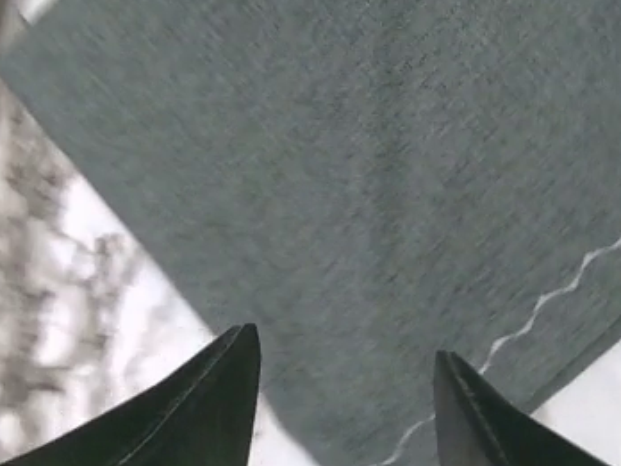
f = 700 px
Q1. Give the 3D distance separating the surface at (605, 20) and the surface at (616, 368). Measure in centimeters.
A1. Just about 13 cm.

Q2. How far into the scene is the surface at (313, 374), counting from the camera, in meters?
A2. Close to 0.27 m.

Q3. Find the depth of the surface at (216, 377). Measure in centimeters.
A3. 13 cm from the camera.

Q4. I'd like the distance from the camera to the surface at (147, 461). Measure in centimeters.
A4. 9 cm, roughly.

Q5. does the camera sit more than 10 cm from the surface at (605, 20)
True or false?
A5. true

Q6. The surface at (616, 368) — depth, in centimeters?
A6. It's about 25 cm away.

